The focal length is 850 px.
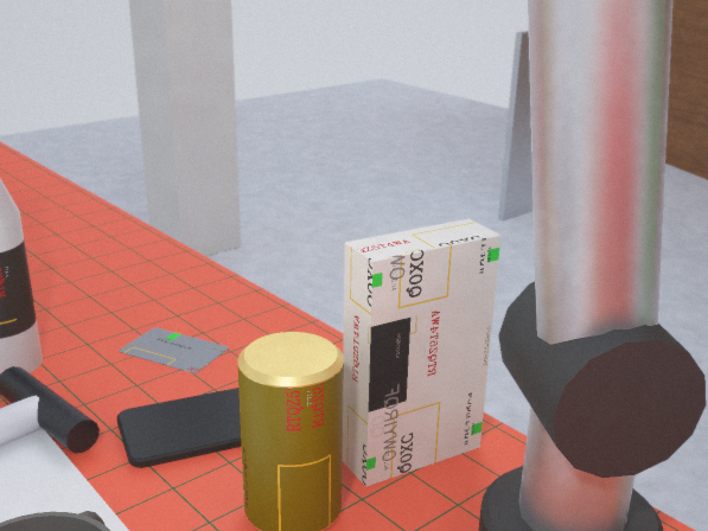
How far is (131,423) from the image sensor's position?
656 mm

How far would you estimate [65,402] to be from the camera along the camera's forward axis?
0.65m

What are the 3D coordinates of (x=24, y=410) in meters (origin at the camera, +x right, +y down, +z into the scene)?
(-0.247, 0.109, 0.641)

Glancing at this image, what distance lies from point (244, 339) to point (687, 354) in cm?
45.9

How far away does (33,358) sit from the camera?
0.74m

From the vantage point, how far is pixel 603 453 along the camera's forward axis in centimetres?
45.3

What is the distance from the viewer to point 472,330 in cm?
59.9

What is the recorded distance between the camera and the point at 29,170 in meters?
1.28

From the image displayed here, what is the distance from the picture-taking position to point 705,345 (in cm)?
274.3

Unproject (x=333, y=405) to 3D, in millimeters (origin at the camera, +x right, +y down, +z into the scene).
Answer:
(-12, 87, 523)

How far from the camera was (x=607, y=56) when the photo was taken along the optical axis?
0.38 metres

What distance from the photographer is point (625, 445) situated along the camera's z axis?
1.486 ft

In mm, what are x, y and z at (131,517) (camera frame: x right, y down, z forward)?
(-149, 169, 568)
